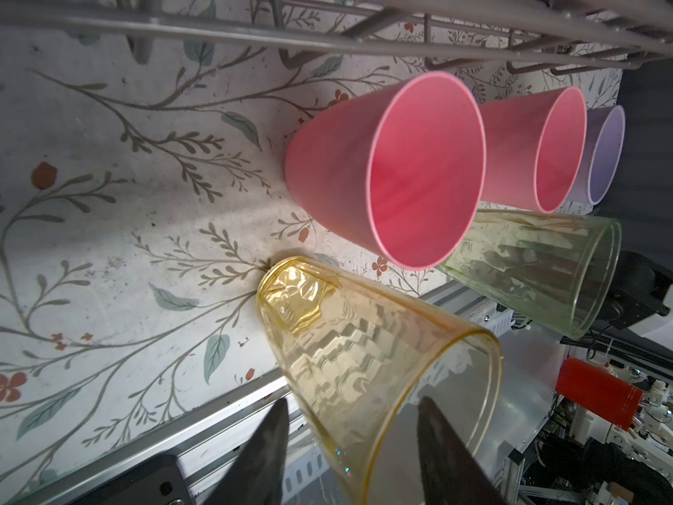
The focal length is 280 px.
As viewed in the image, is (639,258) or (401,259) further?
(639,258)

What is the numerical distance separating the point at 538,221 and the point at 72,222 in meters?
0.28

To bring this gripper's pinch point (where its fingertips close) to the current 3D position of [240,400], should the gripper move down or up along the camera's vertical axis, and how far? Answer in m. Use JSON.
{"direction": "down", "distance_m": 0.053}

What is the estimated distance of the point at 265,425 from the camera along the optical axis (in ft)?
0.26

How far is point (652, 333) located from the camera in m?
0.33

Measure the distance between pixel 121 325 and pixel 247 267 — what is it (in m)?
0.07

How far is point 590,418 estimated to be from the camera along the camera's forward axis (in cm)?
98.6

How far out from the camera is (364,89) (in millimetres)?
211

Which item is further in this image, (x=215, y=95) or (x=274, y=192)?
(x=274, y=192)

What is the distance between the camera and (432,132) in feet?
0.49

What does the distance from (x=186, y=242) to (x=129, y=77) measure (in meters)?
0.08

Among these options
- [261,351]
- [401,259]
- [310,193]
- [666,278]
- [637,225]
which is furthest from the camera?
[637,225]

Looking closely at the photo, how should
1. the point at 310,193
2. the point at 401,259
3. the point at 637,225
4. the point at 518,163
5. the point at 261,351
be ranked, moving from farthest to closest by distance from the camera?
the point at 637,225 → the point at 261,351 → the point at 518,163 → the point at 310,193 → the point at 401,259

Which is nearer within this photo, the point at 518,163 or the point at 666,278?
the point at 518,163

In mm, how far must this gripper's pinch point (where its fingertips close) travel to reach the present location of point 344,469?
14

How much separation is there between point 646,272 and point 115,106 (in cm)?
52.3

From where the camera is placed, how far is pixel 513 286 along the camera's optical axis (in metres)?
0.21

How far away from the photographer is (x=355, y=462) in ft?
0.28

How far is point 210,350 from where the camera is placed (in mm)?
195

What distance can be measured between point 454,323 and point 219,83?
0.545 feet

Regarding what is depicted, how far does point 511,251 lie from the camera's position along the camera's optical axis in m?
0.21

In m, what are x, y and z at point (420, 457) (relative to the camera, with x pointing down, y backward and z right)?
(0.060, -0.088, 0.027)

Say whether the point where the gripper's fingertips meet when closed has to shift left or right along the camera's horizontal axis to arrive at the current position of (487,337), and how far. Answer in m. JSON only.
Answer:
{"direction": "right", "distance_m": 0.054}

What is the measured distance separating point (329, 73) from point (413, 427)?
205 millimetres

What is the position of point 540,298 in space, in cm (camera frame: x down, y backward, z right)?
(3.0, -19.1, 14.4)

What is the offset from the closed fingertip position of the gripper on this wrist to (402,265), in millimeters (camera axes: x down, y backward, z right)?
(-45, -34, 26)

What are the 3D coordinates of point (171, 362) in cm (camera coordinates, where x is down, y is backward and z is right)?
(6.4, -18.4, -10.3)
